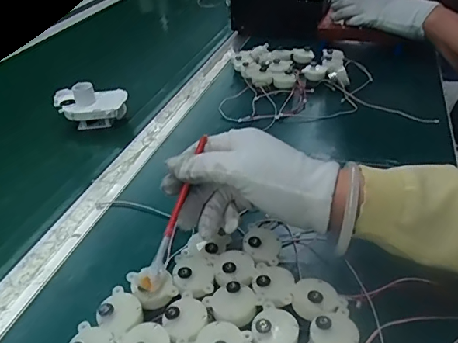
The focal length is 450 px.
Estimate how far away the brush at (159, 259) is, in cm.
34.3
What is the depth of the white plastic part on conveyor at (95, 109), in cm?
62.2
